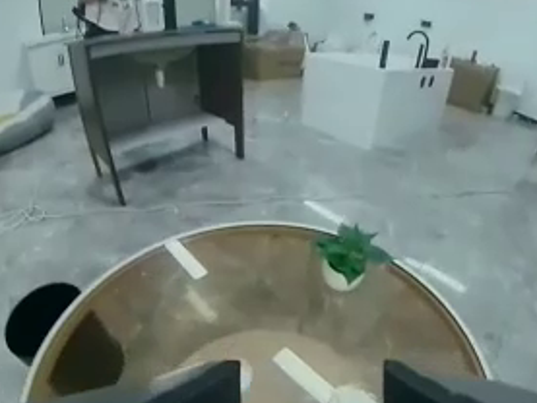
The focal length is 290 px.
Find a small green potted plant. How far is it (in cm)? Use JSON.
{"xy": [347, 252], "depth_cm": 38.2}
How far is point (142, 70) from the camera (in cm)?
136.4
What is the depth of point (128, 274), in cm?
41.2
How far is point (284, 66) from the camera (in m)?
3.600
